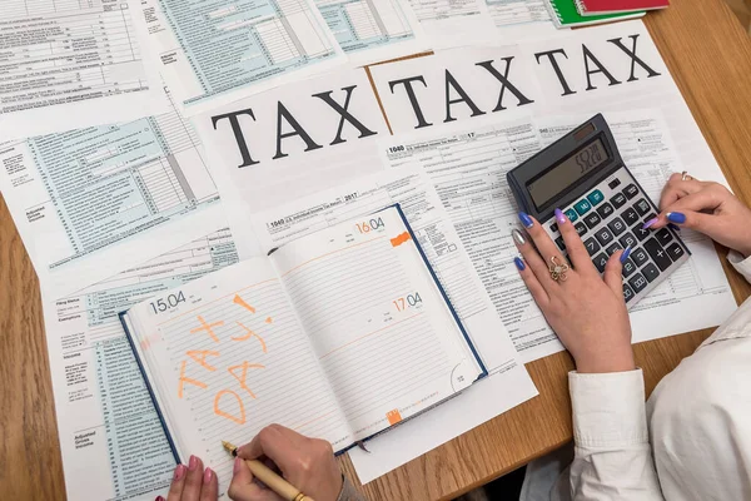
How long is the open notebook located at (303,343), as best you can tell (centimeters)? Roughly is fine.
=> approx. 27 centimetres
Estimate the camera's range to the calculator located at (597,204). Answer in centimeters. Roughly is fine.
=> approx. 83 centimetres
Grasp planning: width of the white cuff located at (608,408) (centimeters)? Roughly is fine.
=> approx. 9 centimetres
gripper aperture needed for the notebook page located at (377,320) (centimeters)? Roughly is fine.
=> approx. 12 centimetres
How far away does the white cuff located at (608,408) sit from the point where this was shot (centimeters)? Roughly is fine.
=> approx. 75 centimetres
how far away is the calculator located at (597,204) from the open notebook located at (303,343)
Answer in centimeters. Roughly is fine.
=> approx. 33 centimetres
